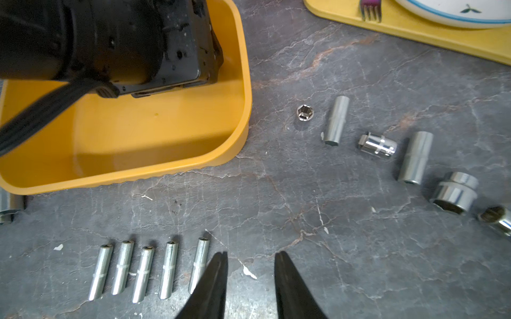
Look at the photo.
What up/down adjustment of the end effector, in its own frame, centers it on the silver socket seen at (421, 141)? Answer in a sentence. -> Jog 0.027 meters up.
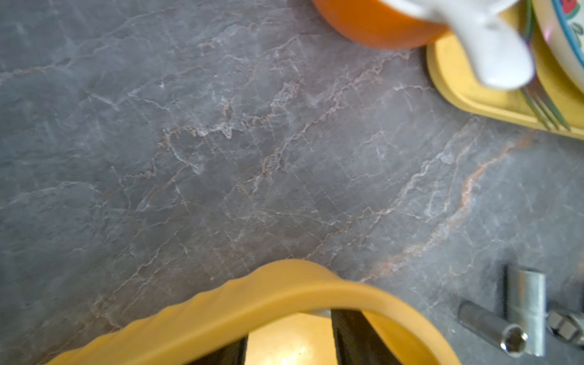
What up/down adjustment of the end effector, in its own frame, centers it on the thin socket seen at (505, 335)? Answer in a sentence. -> Jog 0.034 meters down.
